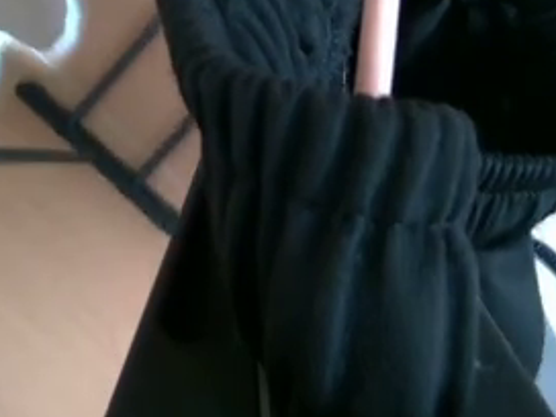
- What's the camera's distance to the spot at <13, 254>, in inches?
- The depth of the spot at <13, 254> is 49.8 in.
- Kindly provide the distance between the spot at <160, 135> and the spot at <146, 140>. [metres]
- Between the spot at <160, 135> and the spot at <146, 140>, the distance is 0.029 m.
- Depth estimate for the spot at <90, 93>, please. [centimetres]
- From where the picture was taken, the spot at <90, 93> is about 122.5 cm away.
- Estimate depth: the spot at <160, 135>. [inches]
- The spot at <160, 135> sits 48.0 in from the camera.
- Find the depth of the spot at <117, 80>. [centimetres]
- From the lens, the spot at <117, 80> is about 122.0 cm away.
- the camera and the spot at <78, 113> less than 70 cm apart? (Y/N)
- N
